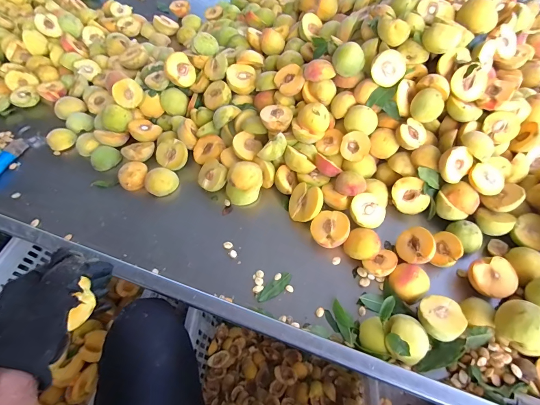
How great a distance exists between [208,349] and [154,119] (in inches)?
20.78

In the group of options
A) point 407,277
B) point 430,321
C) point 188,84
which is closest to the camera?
point 430,321

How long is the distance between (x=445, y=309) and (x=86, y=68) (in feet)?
3.16

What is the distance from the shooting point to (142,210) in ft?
1.98

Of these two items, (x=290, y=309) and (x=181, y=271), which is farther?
(x=181, y=271)

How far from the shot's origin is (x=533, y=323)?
1.142ft

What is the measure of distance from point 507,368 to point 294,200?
1.293 ft

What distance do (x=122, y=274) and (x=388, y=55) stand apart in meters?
0.55

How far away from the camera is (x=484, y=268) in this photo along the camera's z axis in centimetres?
42.8

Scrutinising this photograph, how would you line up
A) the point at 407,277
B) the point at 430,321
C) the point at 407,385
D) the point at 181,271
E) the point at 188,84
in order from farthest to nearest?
the point at 188,84 > the point at 181,271 > the point at 407,277 > the point at 430,321 > the point at 407,385

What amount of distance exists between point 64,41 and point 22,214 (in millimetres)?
510

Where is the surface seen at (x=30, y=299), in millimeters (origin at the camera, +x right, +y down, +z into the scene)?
(-230, 94, 326)

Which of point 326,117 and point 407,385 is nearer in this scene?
point 407,385

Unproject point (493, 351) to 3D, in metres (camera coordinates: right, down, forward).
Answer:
(0.302, 0.202, 0.378)

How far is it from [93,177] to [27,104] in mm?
320

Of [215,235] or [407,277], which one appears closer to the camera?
[407,277]

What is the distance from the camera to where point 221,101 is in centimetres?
65.4

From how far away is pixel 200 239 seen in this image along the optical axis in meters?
0.55

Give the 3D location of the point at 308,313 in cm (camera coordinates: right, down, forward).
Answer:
(6.0, 16.9, 46.0)

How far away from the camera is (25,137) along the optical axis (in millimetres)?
733

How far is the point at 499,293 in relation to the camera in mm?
410

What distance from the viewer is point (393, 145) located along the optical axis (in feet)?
1.78

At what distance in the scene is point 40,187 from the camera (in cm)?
66.1
